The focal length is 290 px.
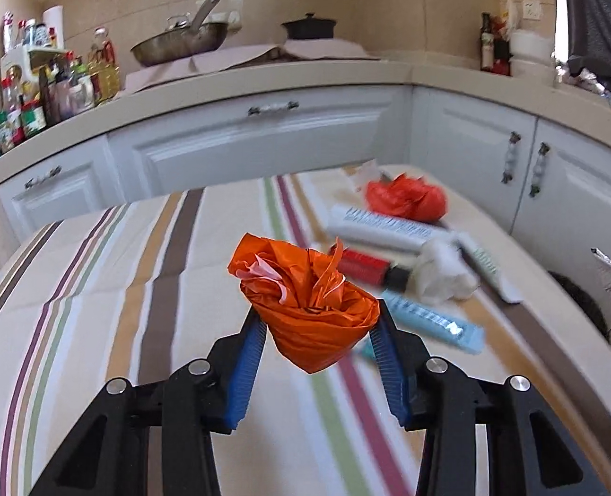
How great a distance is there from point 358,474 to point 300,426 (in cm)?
4.5

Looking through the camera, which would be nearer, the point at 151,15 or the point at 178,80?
the point at 178,80

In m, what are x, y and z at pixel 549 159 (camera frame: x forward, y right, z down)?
(0.399, 0.477, -0.171)

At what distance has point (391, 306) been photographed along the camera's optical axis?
19.9cm

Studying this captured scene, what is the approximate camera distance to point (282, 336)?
0.330 feet

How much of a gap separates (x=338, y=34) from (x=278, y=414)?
53.27 inches

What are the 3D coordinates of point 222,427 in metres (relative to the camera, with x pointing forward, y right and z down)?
(0.062, -0.022, 0.046)

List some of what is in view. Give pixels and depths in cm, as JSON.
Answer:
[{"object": "orange wrapper", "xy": [307, 304], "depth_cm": 10.2}]

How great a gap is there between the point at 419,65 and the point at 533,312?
2.306ft

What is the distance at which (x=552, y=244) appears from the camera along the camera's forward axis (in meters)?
0.442

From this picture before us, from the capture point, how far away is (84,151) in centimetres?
48.4

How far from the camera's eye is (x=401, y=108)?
2.383ft

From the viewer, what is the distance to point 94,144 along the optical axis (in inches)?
19.22

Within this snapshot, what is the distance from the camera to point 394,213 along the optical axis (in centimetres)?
28.8

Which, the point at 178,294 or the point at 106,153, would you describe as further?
the point at 106,153

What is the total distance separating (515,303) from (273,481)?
226 mm

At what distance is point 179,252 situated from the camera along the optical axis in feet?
0.980

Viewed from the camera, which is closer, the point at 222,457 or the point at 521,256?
the point at 222,457
